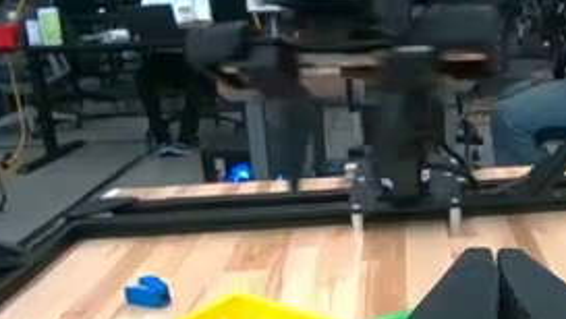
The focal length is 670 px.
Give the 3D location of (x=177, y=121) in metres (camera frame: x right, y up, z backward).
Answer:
(-0.566, 0.216, -4.009)

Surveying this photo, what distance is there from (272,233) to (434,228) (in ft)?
0.57

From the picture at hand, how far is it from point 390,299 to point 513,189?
237 mm

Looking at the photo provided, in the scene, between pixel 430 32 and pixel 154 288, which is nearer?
pixel 430 32

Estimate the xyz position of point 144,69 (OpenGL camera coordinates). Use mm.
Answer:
(-725, 491, -3917)

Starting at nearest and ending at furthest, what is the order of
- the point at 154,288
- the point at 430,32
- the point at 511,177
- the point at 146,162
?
the point at 430,32, the point at 154,288, the point at 511,177, the point at 146,162

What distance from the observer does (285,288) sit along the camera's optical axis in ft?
1.99

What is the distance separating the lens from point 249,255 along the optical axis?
0.69 metres

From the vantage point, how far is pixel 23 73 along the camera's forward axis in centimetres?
408.4

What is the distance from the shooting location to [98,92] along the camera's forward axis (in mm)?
4483

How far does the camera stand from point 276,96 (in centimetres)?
41.6

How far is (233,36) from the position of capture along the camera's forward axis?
0.42 m

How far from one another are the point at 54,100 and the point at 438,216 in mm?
3935

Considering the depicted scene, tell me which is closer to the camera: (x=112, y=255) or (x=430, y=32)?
(x=430, y=32)

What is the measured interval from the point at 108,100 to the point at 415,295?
413.5 centimetres

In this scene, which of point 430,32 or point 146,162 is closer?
point 430,32

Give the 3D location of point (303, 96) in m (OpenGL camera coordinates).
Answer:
(0.014, 0.039, -0.419)

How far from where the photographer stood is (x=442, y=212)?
728 millimetres

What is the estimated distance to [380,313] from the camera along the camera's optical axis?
0.54m

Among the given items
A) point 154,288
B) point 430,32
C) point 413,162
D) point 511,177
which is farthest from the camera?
point 511,177

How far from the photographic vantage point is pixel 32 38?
3846 mm

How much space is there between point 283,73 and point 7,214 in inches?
135.09

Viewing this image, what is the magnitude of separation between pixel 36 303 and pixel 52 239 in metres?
0.12
